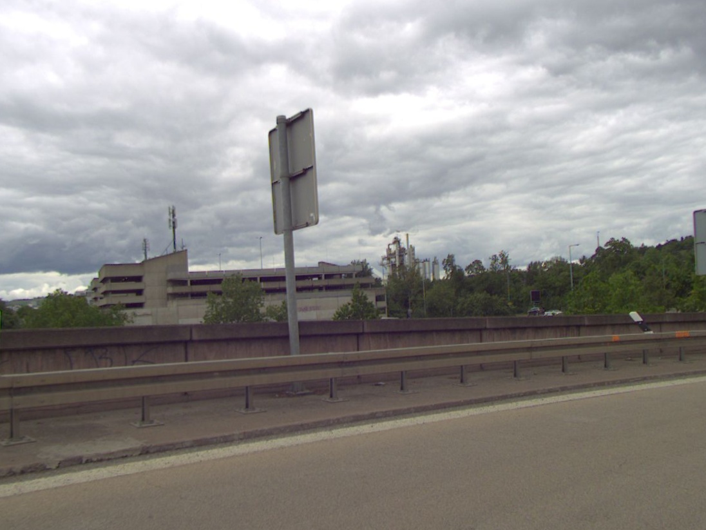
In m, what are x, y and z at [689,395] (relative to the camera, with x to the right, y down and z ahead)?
(4.82, 1.82, 9.68)

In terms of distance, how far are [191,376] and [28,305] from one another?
56.4 metres

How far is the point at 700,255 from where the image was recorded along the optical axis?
1726cm

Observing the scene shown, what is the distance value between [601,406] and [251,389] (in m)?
4.61

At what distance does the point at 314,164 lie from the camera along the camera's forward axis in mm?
8550

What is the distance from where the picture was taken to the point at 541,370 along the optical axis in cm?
1181

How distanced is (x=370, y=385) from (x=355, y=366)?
1443 millimetres

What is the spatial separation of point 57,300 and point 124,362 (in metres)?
47.1

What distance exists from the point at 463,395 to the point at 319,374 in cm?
228

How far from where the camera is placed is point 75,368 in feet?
19.0

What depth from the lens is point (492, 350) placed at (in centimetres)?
1007

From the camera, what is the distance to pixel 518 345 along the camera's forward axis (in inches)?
414

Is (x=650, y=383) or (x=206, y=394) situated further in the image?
(x=650, y=383)

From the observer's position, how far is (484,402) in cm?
868

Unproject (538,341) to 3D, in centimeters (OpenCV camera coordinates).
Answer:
(298, 120, 1071)

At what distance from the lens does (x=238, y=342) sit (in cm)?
856

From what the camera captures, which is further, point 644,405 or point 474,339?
point 474,339

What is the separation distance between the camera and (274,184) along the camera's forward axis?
9583 millimetres

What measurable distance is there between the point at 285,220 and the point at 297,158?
86 centimetres

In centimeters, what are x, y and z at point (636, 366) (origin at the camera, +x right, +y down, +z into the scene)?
(529, 185, 1253)

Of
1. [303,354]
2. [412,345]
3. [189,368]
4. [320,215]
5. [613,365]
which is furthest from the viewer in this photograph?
[613,365]

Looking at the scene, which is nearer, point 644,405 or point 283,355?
point 283,355

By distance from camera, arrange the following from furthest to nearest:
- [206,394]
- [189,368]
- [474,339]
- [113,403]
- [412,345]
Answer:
1. [474,339]
2. [412,345]
3. [206,394]
4. [113,403]
5. [189,368]
